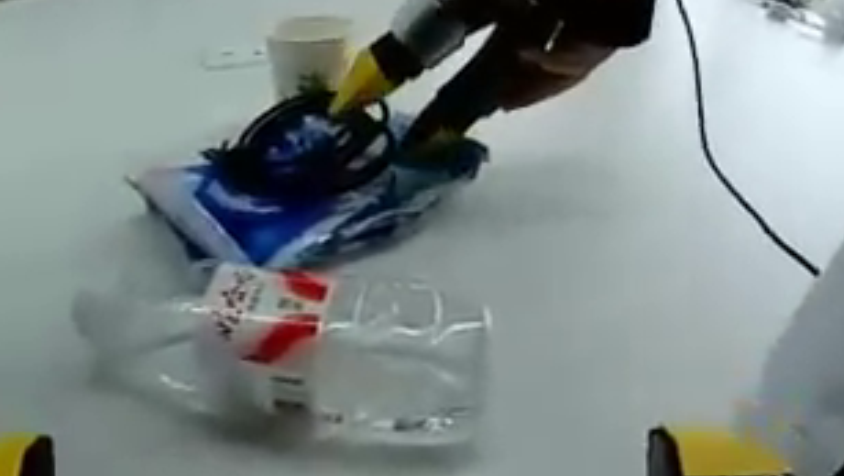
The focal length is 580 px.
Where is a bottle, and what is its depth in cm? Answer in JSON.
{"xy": [353, 356], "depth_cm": 20.3}
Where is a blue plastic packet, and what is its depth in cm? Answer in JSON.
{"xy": [226, 224], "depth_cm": 29.1}
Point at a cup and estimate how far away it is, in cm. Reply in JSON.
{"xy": [306, 45], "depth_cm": 40.9}
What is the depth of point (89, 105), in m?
0.508
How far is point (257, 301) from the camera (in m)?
0.213
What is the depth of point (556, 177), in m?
0.399
